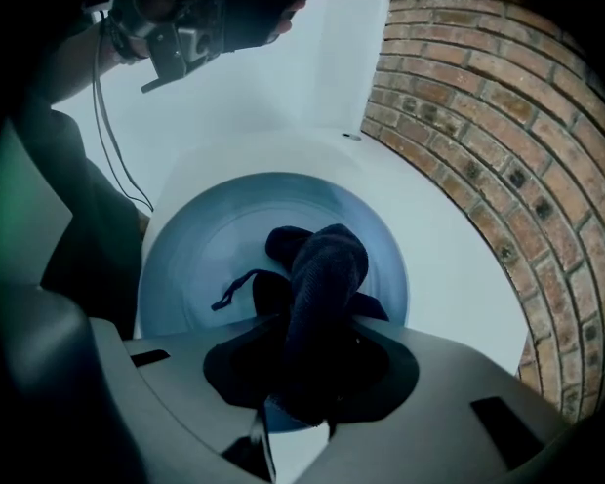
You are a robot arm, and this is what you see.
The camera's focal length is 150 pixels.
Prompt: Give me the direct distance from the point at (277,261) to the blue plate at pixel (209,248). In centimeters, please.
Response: 8.4

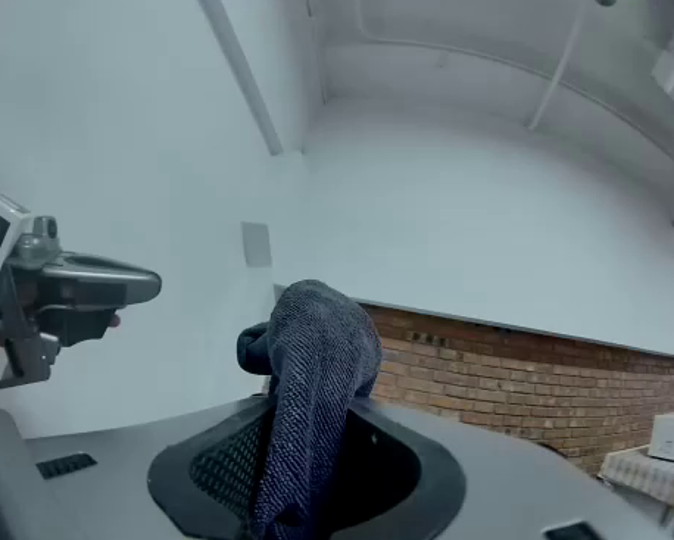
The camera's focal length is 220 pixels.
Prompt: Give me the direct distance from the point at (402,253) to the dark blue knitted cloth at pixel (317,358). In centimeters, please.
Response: 117.7

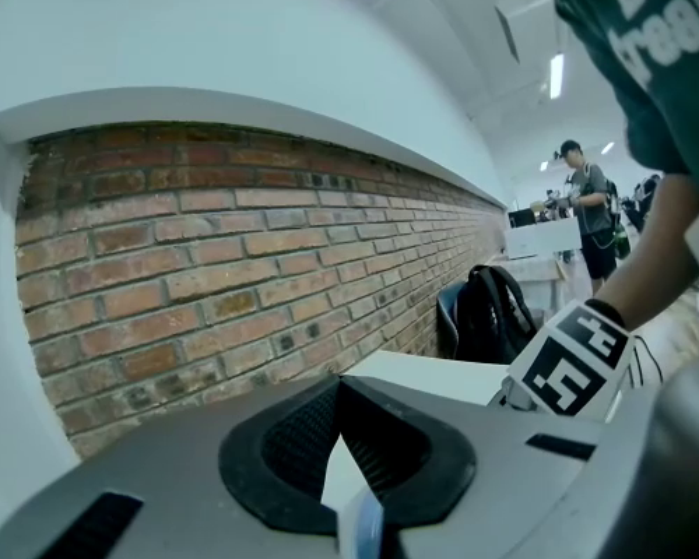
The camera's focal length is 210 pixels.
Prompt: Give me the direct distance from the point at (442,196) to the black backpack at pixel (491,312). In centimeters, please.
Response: 88.3

